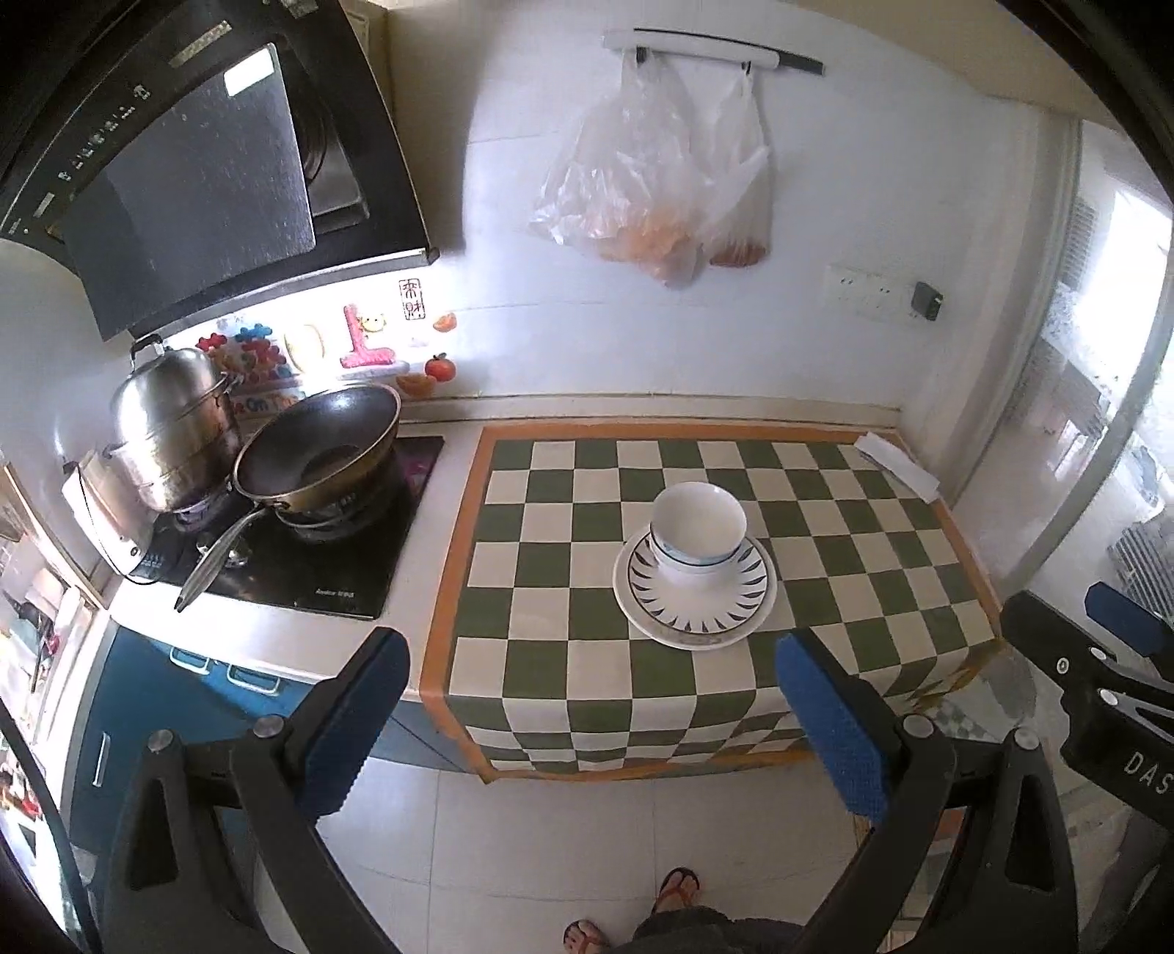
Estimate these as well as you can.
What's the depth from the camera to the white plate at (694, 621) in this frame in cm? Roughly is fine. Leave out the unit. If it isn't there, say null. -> 51
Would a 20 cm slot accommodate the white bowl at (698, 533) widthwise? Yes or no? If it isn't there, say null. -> Yes.
